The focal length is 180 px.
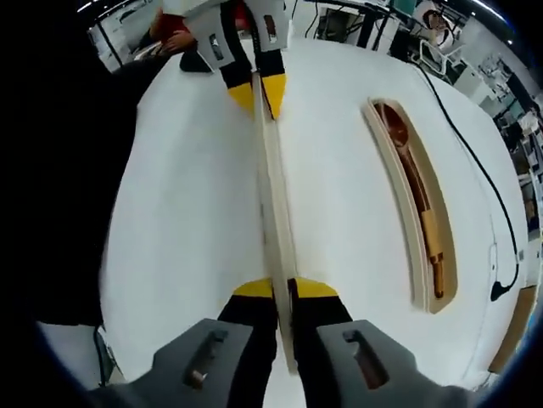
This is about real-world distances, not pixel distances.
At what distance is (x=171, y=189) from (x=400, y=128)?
24.7cm

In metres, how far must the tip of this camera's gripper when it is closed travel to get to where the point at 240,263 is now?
0.04

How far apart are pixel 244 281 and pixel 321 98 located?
20.9 cm

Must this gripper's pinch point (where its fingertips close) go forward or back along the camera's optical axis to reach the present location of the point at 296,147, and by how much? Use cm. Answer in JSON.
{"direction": "forward", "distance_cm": 3.5}

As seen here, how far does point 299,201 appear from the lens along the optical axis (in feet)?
0.48

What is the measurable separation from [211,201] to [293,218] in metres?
0.07

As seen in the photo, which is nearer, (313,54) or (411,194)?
(411,194)

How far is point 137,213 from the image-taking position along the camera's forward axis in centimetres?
14.1

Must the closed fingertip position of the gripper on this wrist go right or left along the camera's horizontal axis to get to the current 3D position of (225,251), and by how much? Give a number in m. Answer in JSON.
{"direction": "left", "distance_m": 0.055}

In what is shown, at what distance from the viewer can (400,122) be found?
157 millimetres

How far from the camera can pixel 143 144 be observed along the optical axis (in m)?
0.17

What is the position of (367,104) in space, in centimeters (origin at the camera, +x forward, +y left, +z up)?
(16.6, -9.9, 10.8)

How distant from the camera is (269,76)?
126mm

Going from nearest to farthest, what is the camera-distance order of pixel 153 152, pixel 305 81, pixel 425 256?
pixel 425 256 < pixel 153 152 < pixel 305 81

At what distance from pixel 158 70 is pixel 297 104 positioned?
32.6 centimetres

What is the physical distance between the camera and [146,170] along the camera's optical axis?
0.513ft

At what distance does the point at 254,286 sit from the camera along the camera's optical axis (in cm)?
8.9

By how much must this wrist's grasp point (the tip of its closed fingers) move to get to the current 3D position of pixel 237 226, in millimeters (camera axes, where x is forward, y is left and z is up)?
(11, 46, 33)

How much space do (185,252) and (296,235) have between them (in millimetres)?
94

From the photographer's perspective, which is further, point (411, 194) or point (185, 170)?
point (185, 170)

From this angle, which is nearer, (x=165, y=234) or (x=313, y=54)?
(x=165, y=234)

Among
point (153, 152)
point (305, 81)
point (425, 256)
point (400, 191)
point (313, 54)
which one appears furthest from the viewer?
point (313, 54)

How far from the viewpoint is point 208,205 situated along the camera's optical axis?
14.4cm

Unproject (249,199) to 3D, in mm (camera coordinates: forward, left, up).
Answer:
(146, 25, 0)

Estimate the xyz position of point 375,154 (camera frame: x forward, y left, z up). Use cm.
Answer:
(16.3, -9.7, 4.6)

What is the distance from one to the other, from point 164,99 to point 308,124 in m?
0.21

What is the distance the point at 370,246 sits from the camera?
13.4 cm
